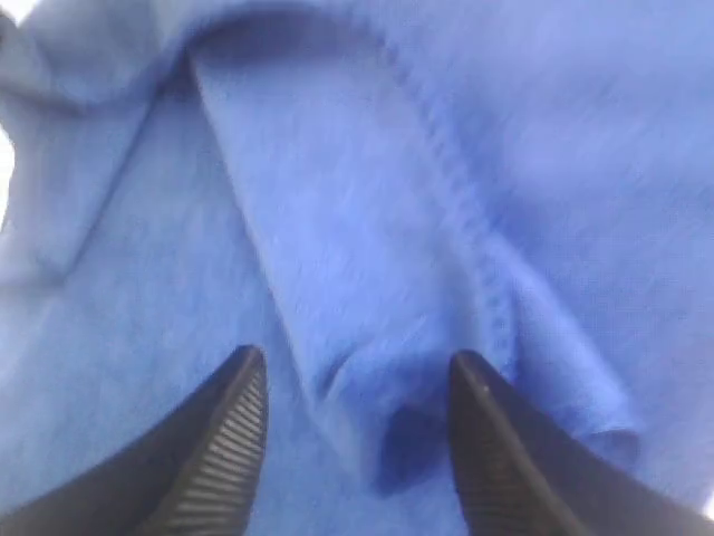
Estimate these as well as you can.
<question>How far is the blue towel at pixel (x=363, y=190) laterally from where the fingertips are?</question>
<answer>Right: 0.3cm.</answer>
<question>How far should the end effector advance along its axis to be level with the blue towel?</question>
<answer>~5.1cm.</answer>
<question>Find how much the blue towel is above or below the end effector axis, per the wrist camera.</question>
<answer>Up: 3.2cm.</answer>
